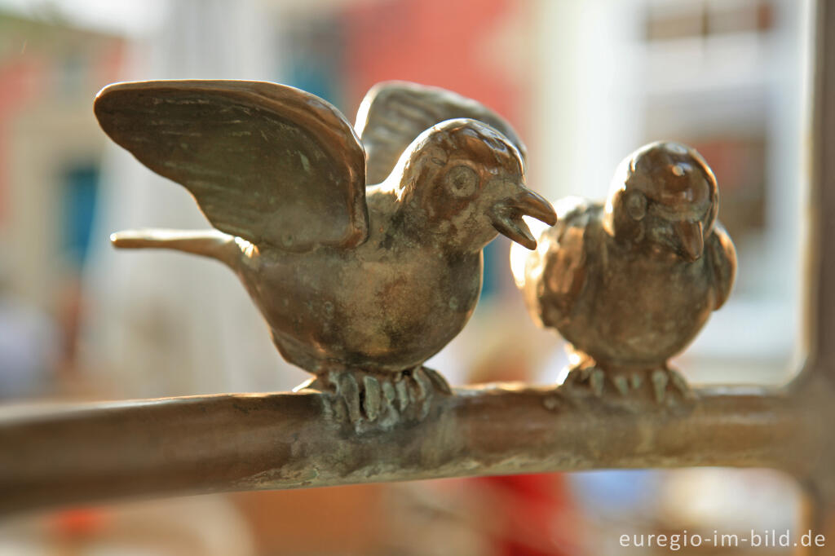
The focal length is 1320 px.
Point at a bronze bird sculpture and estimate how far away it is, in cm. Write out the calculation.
Position in the image: (335, 224)
Edges: (108, 88), (475, 298)
Size in pixels = √((475 − 108)² + (298 − 88)²) = 423 px
Actual size ≈ 12.0 cm
Depth = focal length × actual size / size in pixels = 1320 × 12.0 / 423 = 37.4 cm
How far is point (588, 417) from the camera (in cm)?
40.8
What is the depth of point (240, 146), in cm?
37.0
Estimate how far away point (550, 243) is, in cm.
41.8
